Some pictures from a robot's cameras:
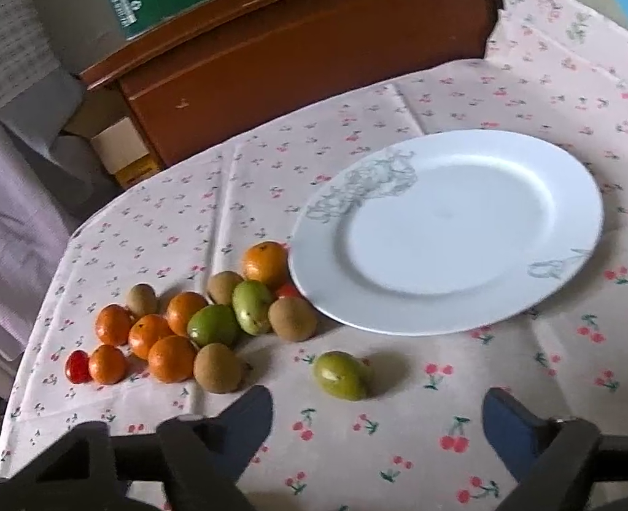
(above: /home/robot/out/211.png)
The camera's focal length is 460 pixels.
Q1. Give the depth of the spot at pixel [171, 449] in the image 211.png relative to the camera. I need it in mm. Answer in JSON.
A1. {"estimate_mm": 79}

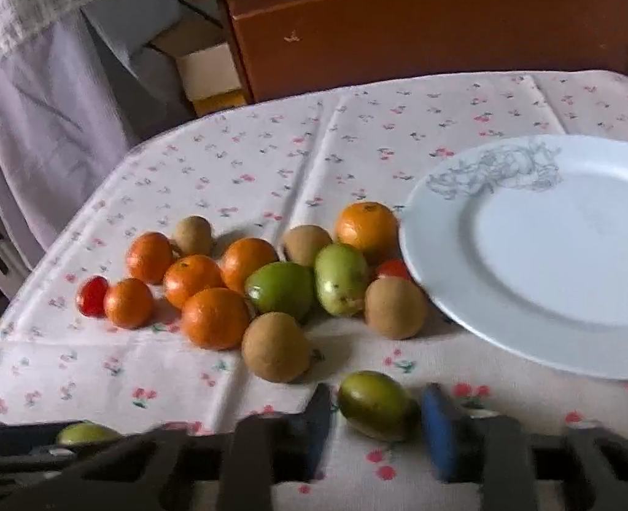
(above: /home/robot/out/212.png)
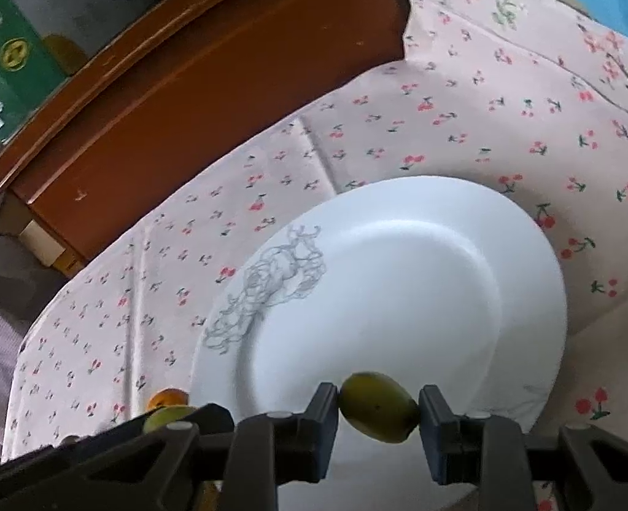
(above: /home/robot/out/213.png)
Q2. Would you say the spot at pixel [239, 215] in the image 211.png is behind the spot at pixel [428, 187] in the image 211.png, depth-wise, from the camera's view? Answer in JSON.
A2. {"estimate": true}

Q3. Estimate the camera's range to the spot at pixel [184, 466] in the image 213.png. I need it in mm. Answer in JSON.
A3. {"estimate_mm": 77}

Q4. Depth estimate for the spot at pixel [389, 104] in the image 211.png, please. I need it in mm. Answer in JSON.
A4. {"estimate_mm": 459}

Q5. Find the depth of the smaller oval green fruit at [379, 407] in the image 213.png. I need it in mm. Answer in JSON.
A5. {"estimate_mm": 132}

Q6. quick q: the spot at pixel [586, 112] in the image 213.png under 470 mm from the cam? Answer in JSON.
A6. {"estimate": true}

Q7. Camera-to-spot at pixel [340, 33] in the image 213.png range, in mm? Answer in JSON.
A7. {"estimate_mm": 387}

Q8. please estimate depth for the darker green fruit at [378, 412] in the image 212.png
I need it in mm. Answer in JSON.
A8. {"estimate_mm": 137}

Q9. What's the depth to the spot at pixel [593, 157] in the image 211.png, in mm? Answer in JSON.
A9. {"estimate_mm": 291}

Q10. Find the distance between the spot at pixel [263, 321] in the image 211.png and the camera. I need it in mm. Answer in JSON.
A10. {"estimate_mm": 276}

